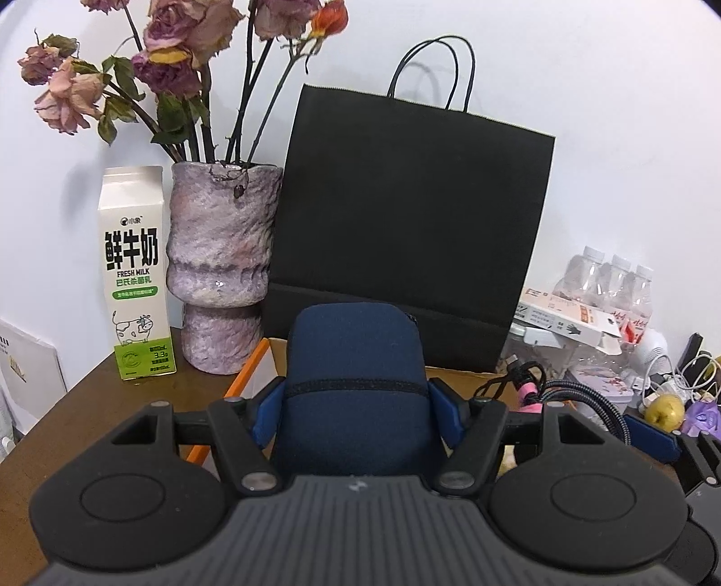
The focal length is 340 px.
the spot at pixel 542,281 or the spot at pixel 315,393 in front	The spot at pixel 315,393
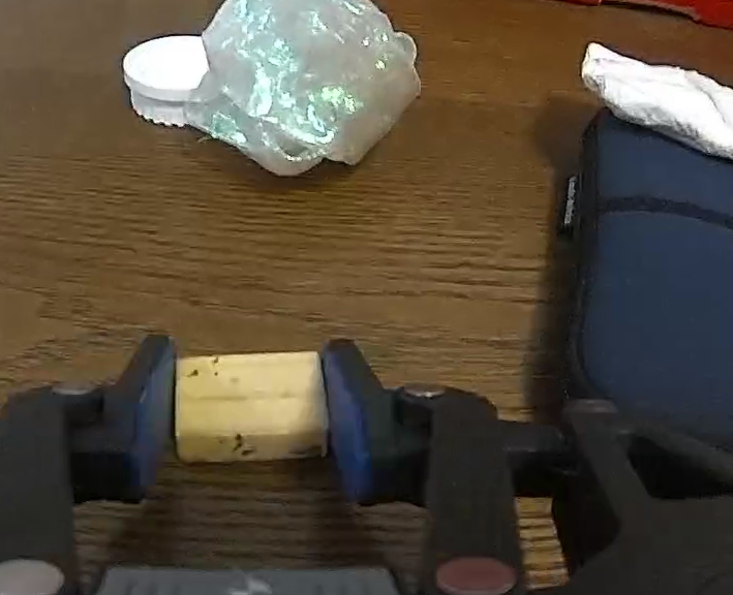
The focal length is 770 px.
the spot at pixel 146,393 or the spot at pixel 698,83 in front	The spot at pixel 146,393
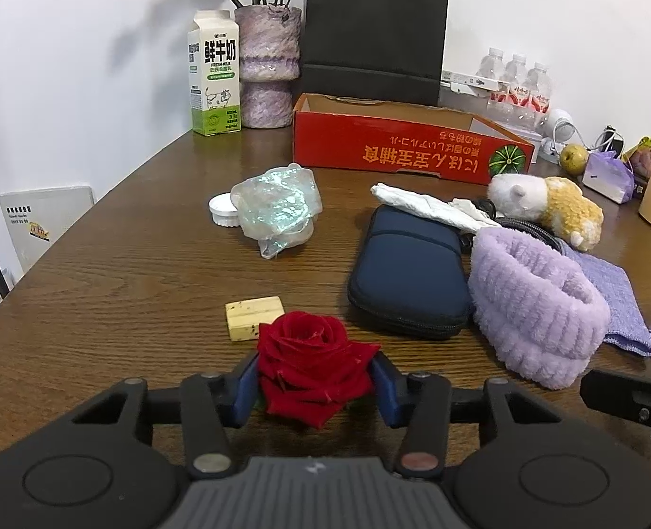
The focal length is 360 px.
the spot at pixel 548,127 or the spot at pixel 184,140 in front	The spot at pixel 184,140
